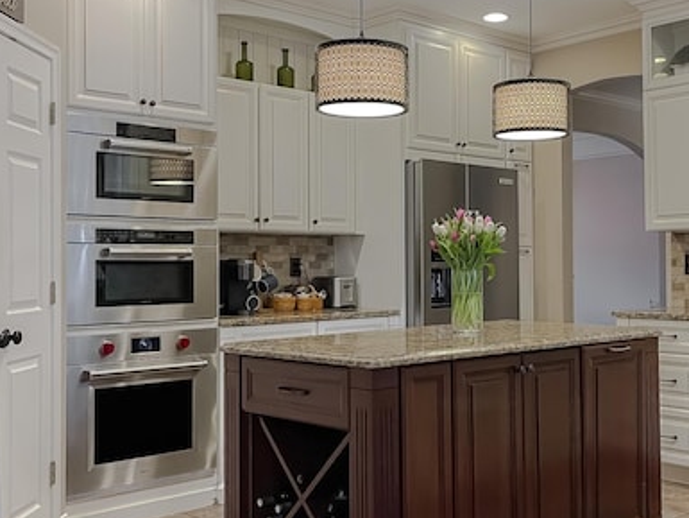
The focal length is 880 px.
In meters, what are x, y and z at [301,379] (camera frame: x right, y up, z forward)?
(-0.13, -0.38, 2.82)

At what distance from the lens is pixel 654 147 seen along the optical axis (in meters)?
4.96

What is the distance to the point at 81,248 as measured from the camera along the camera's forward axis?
158 inches

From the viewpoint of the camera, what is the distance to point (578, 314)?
1038 cm

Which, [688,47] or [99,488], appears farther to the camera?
[688,47]

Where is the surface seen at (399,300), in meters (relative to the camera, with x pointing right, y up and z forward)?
(0.34, -0.25, 5.29)

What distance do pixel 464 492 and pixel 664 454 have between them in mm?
2316

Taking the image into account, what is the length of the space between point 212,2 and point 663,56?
2.57 metres

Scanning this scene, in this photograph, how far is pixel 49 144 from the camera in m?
3.77

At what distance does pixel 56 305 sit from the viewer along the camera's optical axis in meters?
3.84

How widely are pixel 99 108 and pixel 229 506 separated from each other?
6.47ft

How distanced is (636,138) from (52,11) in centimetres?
552

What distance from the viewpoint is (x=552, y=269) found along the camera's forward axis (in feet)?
19.8

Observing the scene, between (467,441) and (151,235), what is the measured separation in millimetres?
2056

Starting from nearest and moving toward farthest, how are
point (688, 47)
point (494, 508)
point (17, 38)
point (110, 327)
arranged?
point (494, 508), point (17, 38), point (110, 327), point (688, 47)

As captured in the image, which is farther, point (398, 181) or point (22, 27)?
point (398, 181)

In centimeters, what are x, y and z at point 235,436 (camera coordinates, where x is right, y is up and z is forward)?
(-37, -61, 308)

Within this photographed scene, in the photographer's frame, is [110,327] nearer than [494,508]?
No

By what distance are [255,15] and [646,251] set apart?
6.00 metres

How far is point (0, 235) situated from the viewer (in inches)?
132

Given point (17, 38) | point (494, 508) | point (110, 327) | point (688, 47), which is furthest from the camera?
point (688, 47)

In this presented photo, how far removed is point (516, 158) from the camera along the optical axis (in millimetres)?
5944

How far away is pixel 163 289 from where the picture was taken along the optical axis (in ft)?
14.1
